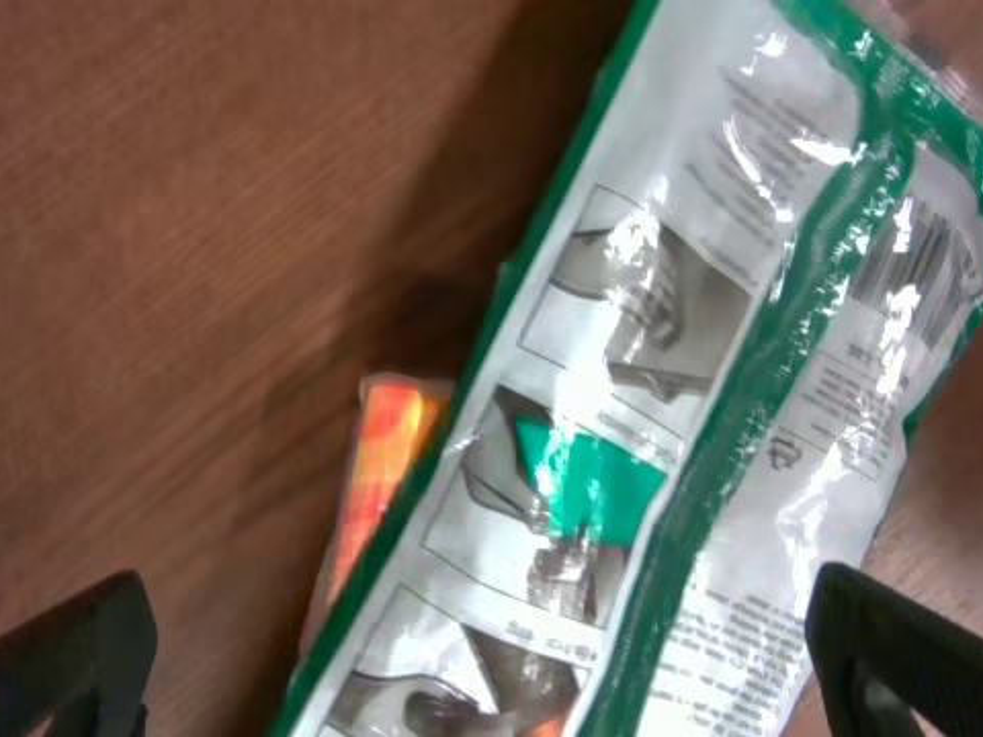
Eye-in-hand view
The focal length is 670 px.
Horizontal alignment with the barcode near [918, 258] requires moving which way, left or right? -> Pretty sure it's right.
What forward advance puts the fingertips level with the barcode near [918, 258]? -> Roughly 0.097 meters ahead of the tips.
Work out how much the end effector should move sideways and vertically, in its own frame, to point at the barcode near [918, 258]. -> Go 0.114 meters to the right and 0.023 meters up.
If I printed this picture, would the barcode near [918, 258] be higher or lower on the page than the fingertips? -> In the picture, the barcode near [918, 258] appears higher than the fingertips.
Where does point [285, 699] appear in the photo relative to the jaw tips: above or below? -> In the photo, point [285, 699] is below the jaw tips.
